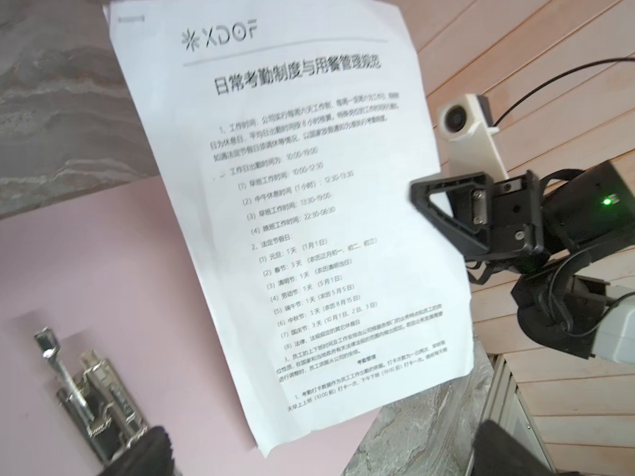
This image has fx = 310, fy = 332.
Operator: Estimate the distance between the camera and the headed file seen at <299, 205>. No need to be exact. Tell me briefly.
Robot: Roughly 22 centimetres from the viewpoint.
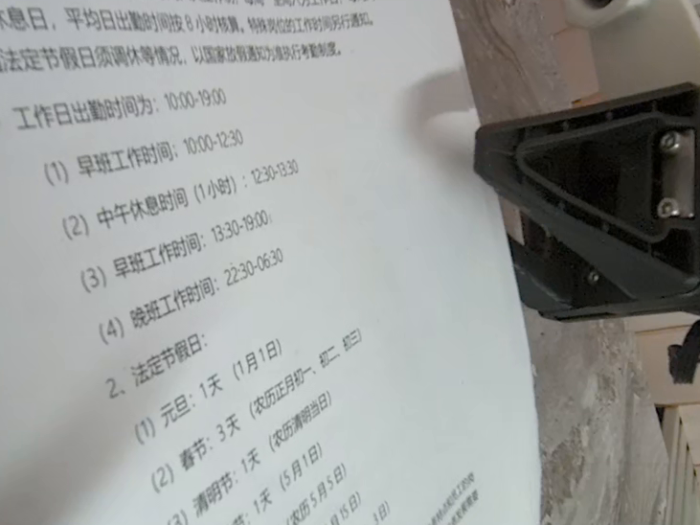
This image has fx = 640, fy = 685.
Operator: Estimate the distance between the camera and the point at <636, 103>. No need to be exact. Tell me briefly.
Robot: Roughly 23 centimetres from the viewpoint.
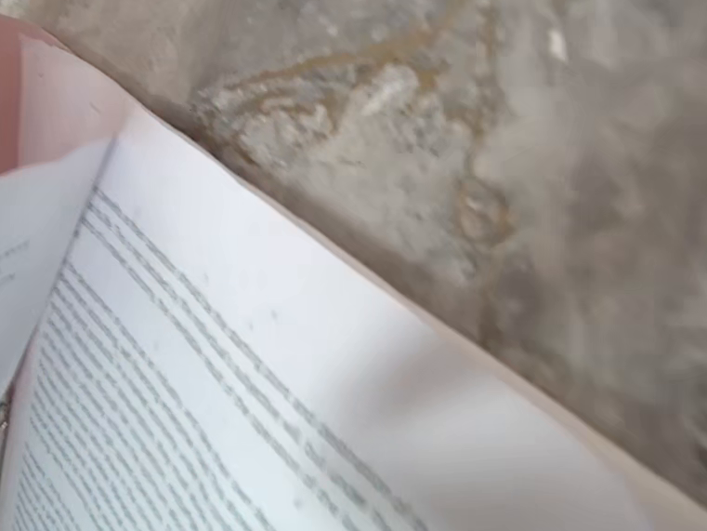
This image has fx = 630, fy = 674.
Operator: Estimate the distance between the camera and the point at <194, 372>. No need to be exact. Tell me briefly.
Robot: Roughly 14 centimetres from the viewpoint.
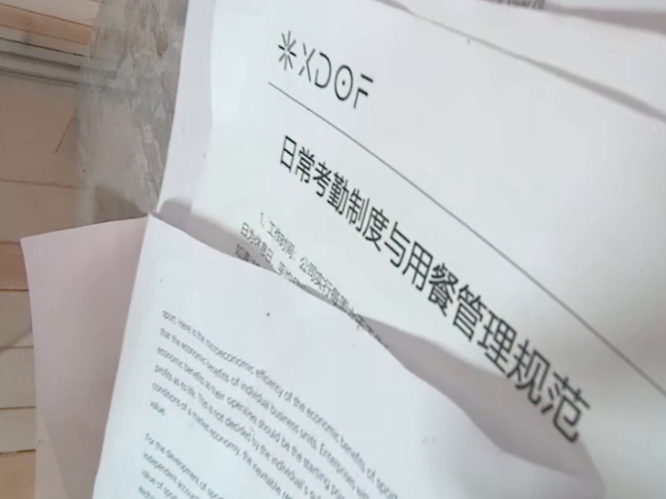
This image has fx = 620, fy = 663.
Operator: Estimate the distance between the camera and the point at <636, 429>. No need to be exact. Tell me briefly.
Robot: Roughly 8 centimetres from the viewpoint.
